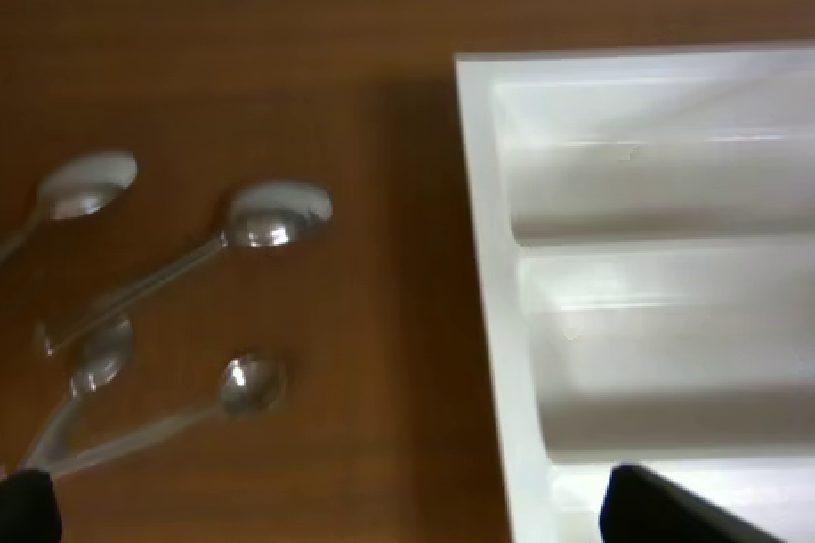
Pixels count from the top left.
From the jaws, how far left or right is the shiny metal spoon near (251, 389)? I need it in millimetres.
Left: 44 millimeters.
Tell me how much farther the gripper must advance to line up with the shiny metal spoon near (251, 389). I need it in millimetres.
183 millimeters.
